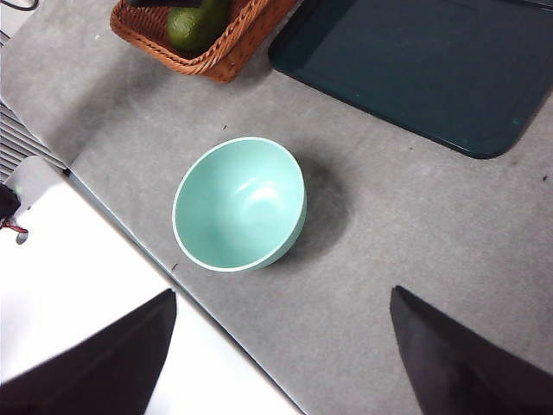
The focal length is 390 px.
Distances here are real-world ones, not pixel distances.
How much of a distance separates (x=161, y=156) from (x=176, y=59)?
4.27 inches

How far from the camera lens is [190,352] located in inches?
13.75

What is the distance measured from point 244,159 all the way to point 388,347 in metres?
0.20

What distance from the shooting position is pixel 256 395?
0.32m

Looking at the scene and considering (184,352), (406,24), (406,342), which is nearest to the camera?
(406,342)

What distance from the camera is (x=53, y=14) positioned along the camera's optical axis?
639 mm

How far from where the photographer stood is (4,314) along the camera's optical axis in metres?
0.44

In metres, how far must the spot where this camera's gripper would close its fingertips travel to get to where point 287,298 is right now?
0.22

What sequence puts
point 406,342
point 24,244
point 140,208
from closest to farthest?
point 406,342
point 140,208
point 24,244

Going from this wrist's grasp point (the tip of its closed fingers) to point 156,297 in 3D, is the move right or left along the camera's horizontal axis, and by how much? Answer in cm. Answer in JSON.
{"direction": "left", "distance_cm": 3.8}

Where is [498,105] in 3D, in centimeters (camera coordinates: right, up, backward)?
(18.0, 8.4, -32.9)

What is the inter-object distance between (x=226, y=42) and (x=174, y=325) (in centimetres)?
33.1

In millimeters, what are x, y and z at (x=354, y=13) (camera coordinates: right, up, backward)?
(76, 206, -419)

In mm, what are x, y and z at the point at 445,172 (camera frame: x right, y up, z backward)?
(136, 28, -328)

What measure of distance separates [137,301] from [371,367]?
0.23m

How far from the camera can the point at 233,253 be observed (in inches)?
13.77

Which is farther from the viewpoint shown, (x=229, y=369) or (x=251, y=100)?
(x=251, y=100)

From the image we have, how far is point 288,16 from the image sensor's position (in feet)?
1.51

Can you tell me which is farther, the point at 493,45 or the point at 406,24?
the point at 406,24

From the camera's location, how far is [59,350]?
398 mm

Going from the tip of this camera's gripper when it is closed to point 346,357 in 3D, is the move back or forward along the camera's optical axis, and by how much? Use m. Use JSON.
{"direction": "forward", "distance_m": 0.181}

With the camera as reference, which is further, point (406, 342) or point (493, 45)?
point (493, 45)

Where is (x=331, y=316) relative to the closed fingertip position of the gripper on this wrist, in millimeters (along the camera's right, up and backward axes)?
(38, -61, -196)

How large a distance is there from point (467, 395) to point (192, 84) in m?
0.46

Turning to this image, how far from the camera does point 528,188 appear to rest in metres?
0.30

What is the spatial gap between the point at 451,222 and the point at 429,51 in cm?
17.0

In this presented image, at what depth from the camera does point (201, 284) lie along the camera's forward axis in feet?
1.22
